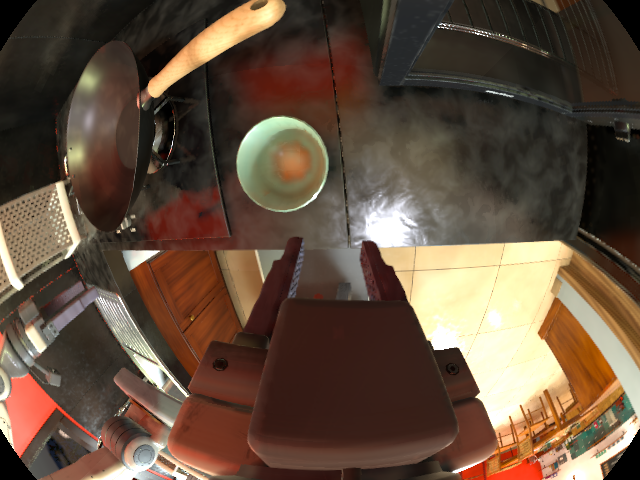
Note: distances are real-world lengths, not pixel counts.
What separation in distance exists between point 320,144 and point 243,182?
11.1 cm

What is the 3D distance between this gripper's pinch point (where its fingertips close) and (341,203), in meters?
0.164

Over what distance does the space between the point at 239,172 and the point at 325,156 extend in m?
0.114

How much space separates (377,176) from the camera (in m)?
0.295

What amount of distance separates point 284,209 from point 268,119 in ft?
0.374

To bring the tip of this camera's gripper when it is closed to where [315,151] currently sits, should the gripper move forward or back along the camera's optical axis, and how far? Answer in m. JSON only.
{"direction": "forward", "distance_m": 0.112}

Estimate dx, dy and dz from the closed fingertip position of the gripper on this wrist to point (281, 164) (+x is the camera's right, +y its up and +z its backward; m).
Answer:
(-0.065, 0.116, -0.140)

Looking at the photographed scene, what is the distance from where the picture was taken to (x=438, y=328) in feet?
4.274

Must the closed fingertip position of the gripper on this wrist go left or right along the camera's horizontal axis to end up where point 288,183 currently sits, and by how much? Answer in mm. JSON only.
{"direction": "left", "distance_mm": 54}

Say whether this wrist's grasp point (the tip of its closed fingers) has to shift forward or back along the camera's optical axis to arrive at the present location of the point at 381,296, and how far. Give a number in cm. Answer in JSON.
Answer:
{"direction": "back", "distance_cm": 6.6}

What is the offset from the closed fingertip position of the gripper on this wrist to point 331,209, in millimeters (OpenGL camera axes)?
(8, 51, -158)

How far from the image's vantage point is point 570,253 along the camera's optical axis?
880 millimetres

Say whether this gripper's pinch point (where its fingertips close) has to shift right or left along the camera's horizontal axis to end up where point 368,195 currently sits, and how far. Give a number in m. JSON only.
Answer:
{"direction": "right", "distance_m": 0.059}

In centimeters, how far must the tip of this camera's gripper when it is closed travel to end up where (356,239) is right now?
17.5

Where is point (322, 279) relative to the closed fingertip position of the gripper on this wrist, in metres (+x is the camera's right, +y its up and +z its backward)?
(0.003, -0.180, -0.875)

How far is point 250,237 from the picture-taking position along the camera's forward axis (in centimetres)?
37.1

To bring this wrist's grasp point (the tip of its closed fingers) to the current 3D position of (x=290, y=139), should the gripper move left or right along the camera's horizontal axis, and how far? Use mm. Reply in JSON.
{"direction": "left", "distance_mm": 50}

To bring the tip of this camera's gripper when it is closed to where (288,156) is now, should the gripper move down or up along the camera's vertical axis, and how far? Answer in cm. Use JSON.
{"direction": "up", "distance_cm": 12.6}

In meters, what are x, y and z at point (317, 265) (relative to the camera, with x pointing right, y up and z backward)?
(-0.011, -0.117, -1.018)

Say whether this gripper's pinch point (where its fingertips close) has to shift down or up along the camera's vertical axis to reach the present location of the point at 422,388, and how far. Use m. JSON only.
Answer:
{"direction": "down", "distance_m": 0.017}
